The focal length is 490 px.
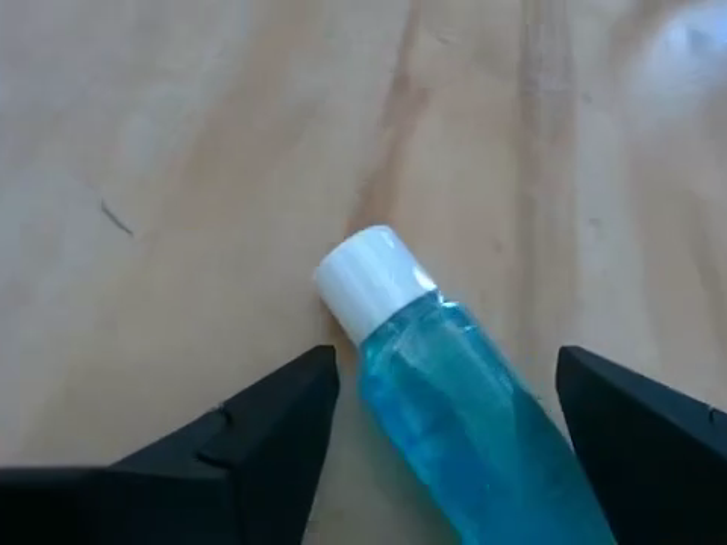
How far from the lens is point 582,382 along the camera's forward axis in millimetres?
91

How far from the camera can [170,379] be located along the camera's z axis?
0.299 ft

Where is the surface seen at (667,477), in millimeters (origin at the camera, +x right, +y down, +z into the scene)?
(44, 29, 67)

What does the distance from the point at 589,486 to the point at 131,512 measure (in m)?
0.08

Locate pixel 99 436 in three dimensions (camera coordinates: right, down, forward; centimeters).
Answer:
(-4.5, 2.8, 8.6)

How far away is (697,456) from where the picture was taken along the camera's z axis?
6.1 cm

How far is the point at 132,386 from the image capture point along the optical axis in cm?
9.0

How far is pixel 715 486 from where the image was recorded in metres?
0.06

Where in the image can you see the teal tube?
(461, 401)

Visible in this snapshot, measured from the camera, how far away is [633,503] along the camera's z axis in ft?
0.25

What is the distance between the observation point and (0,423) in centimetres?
8.4

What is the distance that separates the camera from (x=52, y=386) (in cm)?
8.8
